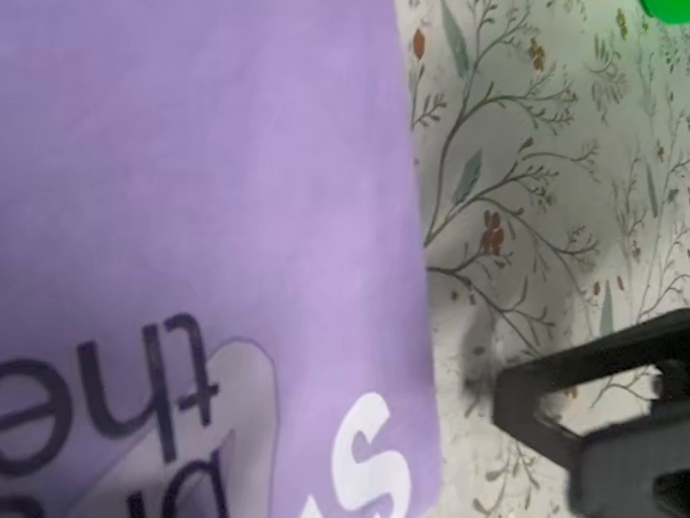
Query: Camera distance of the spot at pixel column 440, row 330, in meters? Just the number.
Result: 0.205
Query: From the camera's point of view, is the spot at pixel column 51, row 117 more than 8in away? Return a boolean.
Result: false
